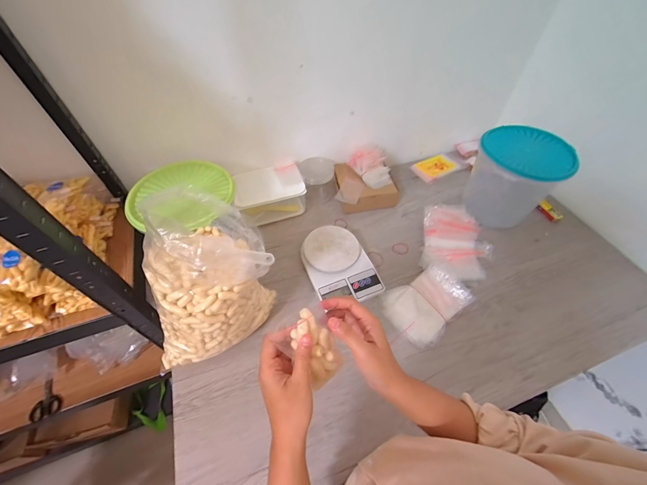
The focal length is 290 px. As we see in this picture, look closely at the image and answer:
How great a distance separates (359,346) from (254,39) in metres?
0.579

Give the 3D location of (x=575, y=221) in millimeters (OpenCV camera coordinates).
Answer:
(713, -58, 807)

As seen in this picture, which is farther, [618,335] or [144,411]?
[144,411]

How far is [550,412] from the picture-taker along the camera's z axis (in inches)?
45.92

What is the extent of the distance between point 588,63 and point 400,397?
0.791 metres

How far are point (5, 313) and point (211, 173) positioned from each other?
422 millimetres

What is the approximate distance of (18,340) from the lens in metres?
0.500

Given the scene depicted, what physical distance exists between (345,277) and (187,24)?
1.940 feet

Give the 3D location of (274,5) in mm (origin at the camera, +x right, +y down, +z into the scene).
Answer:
(-91, -437, 525)

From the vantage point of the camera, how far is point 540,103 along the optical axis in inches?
34.47

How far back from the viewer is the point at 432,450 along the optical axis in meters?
0.286

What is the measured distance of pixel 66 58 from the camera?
1.744ft

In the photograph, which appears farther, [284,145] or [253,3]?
[284,145]

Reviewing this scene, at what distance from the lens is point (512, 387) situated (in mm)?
572

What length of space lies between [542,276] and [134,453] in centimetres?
154.3

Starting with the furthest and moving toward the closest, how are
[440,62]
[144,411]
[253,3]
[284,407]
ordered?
[440,62]
[144,411]
[253,3]
[284,407]

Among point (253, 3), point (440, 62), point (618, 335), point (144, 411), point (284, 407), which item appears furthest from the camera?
point (440, 62)

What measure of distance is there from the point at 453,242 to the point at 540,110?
1.930 feet

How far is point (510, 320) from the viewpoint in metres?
0.651

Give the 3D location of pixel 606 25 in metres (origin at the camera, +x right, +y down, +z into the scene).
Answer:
(0.524, -0.403, 0.528)

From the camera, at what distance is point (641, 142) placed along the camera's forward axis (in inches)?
17.89

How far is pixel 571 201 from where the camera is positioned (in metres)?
0.767

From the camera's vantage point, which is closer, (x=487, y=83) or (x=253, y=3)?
(x=253, y=3)
